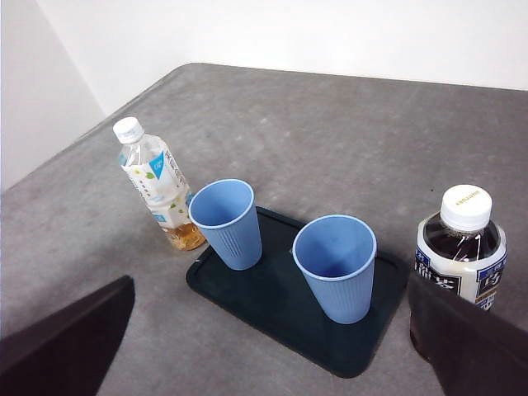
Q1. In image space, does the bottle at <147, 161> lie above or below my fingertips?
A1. Above.

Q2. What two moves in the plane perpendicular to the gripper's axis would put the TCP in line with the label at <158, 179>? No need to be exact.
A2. Left by 13 cm, then down by 7 cm.

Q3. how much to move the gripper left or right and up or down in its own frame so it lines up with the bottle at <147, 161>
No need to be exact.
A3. Left by 14 cm, then down by 5 cm.

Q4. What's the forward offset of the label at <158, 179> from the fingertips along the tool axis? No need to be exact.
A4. ~32 cm.

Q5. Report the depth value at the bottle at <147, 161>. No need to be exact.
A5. ~43 cm.

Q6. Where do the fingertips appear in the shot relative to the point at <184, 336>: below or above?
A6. Above.

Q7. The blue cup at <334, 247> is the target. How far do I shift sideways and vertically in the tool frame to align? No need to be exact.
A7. Right by 7 cm, then down by 13 cm.

